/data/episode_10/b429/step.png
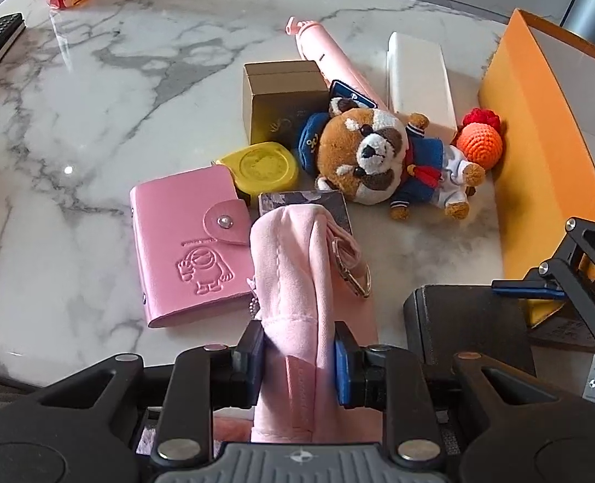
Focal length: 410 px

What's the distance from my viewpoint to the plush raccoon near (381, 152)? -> 25.3 cm.
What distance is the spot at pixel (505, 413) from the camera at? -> 6.5 cm.
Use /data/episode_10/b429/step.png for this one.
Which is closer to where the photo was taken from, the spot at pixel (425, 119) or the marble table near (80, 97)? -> The spot at pixel (425, 119).
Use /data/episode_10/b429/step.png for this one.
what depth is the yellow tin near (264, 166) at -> 28.1 cm.
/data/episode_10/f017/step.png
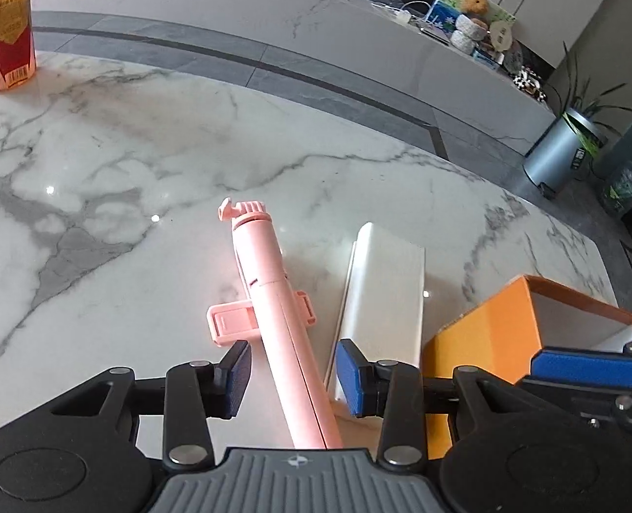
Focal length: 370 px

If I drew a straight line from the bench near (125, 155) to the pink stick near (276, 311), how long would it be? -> 20.6 cm.
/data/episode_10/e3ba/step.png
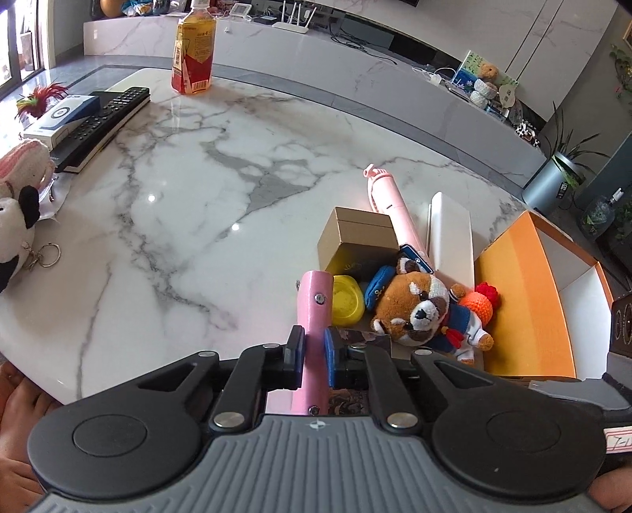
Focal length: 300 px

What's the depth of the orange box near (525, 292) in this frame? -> 24.5 cm.
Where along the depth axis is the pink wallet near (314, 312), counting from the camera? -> 13.2 cm.
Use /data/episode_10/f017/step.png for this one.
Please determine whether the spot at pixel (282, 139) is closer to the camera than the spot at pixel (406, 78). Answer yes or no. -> Yes.
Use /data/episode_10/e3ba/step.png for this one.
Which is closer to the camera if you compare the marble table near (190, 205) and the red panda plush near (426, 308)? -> The red panda plush.
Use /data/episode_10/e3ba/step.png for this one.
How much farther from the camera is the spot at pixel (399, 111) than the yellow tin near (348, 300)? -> 122.8 cm.
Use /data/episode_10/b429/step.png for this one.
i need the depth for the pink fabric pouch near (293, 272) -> 14.0 cm.
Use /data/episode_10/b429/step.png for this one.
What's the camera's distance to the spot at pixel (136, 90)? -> 34.5 cm.
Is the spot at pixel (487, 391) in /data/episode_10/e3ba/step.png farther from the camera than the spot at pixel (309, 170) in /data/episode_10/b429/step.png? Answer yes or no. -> No.
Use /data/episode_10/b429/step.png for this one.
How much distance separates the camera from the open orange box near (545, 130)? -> 23.7 cm.
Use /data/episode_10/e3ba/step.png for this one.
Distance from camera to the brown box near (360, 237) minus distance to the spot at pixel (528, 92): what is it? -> -104.3 cm.
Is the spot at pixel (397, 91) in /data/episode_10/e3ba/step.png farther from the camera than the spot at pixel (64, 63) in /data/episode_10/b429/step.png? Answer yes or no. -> Yes.
